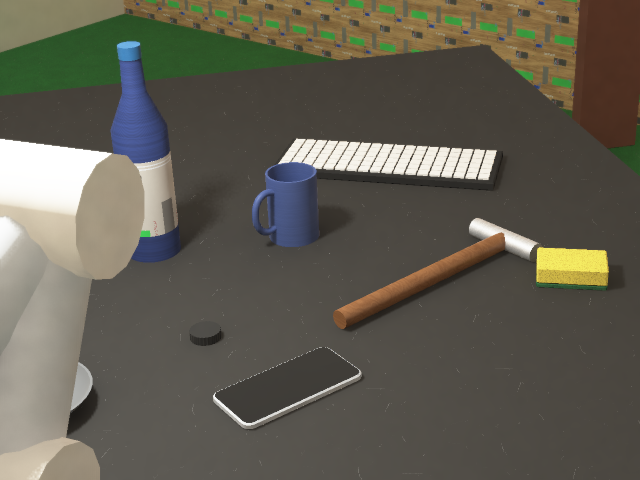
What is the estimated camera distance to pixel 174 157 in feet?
6.102

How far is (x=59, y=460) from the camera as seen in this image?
0.856 metres

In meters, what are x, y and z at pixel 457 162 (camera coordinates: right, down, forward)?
(0.220, -0.124, 1.757)

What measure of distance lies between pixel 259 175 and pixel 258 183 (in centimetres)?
3.1

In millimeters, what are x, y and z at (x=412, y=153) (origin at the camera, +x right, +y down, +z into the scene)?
(151, -141, 1790)

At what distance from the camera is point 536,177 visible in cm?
172.6

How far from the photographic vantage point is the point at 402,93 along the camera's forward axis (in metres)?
2.095

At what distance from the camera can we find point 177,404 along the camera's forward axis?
1224 mm

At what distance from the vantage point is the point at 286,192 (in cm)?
151.1

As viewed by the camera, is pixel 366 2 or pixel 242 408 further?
pixel 366 2

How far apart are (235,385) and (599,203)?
0.683 meters

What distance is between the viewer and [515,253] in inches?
58.69

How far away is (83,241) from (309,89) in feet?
4.382

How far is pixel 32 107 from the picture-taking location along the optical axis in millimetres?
2111

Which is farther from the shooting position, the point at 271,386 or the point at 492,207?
the point at 492,207

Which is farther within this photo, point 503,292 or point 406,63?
point 406,63

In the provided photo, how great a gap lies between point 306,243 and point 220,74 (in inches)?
31.14
